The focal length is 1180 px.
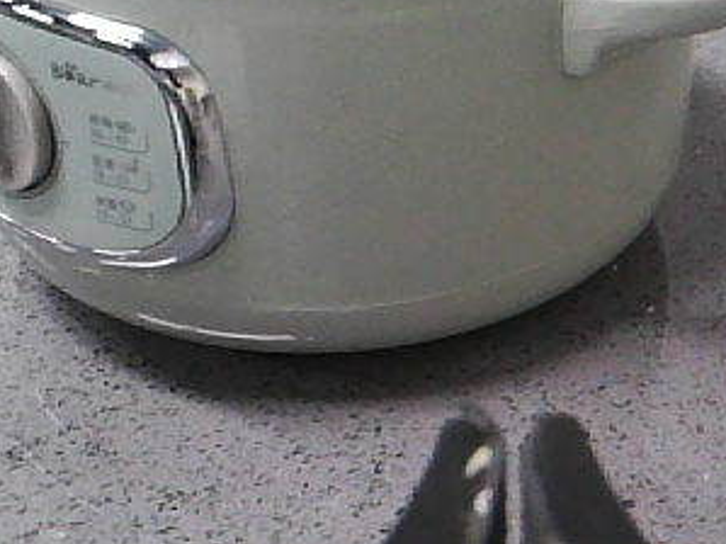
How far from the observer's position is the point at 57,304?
0.40 meters

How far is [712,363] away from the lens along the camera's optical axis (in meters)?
0.36

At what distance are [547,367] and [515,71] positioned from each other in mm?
101

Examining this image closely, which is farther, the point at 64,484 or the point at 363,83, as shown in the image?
the point at 64,484

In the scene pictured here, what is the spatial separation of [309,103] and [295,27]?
2.0 centimetres

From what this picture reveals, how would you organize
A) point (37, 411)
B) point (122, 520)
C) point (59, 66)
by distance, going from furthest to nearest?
1. point (37, 411)
2. point (122, 520)
3. point (59, 66)

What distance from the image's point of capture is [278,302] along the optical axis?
0.33 m

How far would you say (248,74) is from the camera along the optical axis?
290 millimetres

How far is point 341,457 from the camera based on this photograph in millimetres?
334

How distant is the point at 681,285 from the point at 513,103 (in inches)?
4.65

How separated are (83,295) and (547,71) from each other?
14.9 centimetres

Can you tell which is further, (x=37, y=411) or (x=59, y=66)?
(x=37, y=411)

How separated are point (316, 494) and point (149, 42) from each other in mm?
125

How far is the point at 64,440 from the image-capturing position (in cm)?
34.9

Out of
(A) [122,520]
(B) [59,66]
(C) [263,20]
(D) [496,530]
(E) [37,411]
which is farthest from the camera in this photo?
(E) [37,411]

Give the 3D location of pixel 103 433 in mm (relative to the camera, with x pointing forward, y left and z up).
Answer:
(350, 71, -44)

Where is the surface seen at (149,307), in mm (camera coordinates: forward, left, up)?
(344, 59, -9)

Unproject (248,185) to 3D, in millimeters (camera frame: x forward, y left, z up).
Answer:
(306, 29, 22)

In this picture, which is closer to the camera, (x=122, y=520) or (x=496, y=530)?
(x=496, y=530)

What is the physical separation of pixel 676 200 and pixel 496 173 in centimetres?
14.2

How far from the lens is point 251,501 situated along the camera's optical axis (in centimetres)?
32.5

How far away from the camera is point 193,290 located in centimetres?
33.1

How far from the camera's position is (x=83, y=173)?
1.034ft
